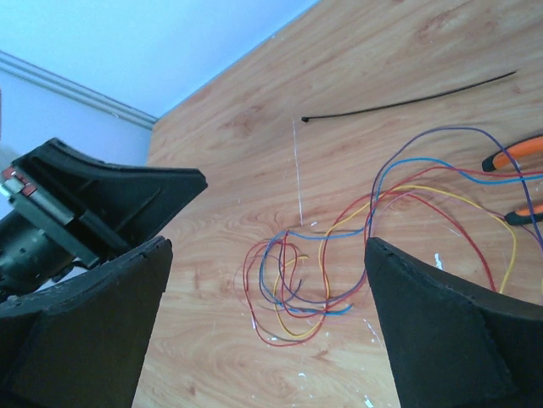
sensor-to-pliers distance	0.249 meters
the pliers lateral offset from jaws	right by 0.204 meters
